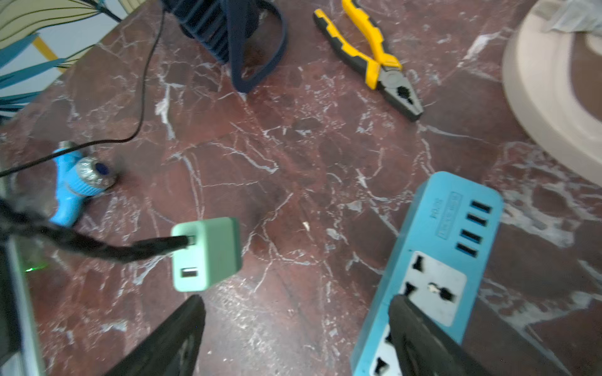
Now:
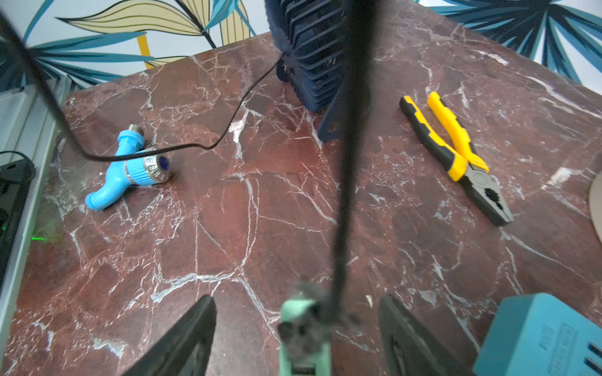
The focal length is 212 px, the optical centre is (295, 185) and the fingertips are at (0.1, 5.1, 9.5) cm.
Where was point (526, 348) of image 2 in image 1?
[420, 222]
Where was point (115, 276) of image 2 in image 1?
[101, 276]
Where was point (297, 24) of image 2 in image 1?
out of view
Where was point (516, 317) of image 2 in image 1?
[417, 199]
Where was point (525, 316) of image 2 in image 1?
[421, 197]
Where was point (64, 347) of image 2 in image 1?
[82, 338]
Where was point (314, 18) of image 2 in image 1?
out of view
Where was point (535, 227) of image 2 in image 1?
[449, 110]
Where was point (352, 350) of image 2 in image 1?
[297, 268]
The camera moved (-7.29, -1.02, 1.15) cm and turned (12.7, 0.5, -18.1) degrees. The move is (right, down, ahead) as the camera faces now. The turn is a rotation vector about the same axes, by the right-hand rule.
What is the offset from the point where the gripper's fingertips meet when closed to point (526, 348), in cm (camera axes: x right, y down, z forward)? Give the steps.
Match in image 1: (420, 222)
Lens distortion: small
Without the rotation = (420, 222) rotated by (-12.7, -0.5, 18.1) degrees = (402, 313)
Shift in x = 402 - 526 = -124 px
Pixels from centre = 402 - 295 = 107 px
Depth = (focal length × move right - pixels from centre × move ahead) / shift = (212 × (-7.29) - 107 × 1.15) / (-124) = (-1545.48 - 123.05) / (-124) = -1668.53 / (-124) = 13.5 cm
Right of the camera ≈ 14.8 cm
Down from the camera ≈ 9.8 cm
Offset = (right, down, depth) - fingertips = (14.8, 9.8, 13.5) - (0.1, 5.1, 9.5) = (14.7, 4.7, 4.0) cm
Would the fingertips close on that exact spot? no
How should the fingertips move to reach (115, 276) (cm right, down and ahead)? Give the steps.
Match in image 1: (101, 276)
Lens distortion: small
Without the rotation = (101, 276) rotated by (-12.7, -0.5, 18.1) degrees = (51, 262)
Shift in x = 51 - 115 = -64 px
Pixels from centre = 51 - 295 = -244 px
Depth = (focal length × move right - pixels from centre × move ahead) / shift = (212 × (-7.29) - (-244) × 1.15) / (-64) = (-1545.48 - (-280.6)) / (-64) = -1264.88 / (-64) = 19.8 cm
Right of the camera ≈ -16.9 cm
Down from the camera ≈ 8.0 cm
Offset = (right, down, depth) - fingertips = (-16.9, 8.0, 19.8) - (0.1, 5.1, 9.5) = (-17.0, 2.9, 10.3) cm
Would the fingertips close on that exact spot? no
